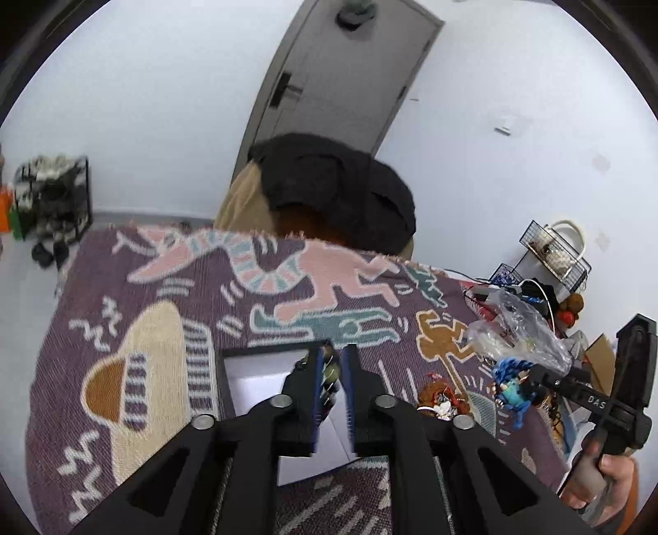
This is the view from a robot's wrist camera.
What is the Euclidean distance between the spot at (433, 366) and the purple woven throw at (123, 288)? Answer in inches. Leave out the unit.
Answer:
17.3
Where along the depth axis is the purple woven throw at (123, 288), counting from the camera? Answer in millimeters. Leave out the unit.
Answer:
231
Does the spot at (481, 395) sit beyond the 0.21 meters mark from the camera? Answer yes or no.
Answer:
yes
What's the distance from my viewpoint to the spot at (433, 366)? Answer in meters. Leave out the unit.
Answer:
0.351
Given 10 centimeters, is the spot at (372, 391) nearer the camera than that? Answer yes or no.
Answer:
yes
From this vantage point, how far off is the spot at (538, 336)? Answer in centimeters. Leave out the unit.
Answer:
40.5
